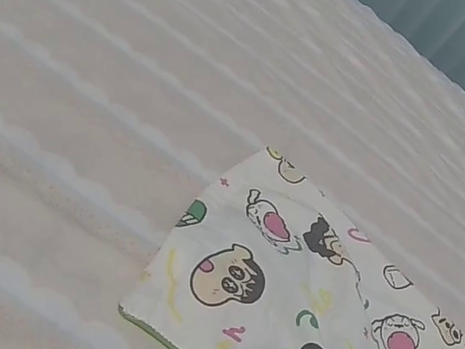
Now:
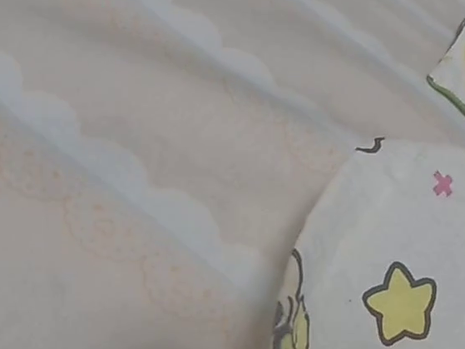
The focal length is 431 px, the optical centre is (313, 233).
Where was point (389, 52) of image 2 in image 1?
[72, 304]
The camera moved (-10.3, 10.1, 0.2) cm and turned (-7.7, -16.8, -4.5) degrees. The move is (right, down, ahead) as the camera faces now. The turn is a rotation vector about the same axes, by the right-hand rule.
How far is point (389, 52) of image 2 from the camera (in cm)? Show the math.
In image 1: (72, 304)
Lens distortion: too large to triangulate
Estimated depth ≈ 22.8 cm
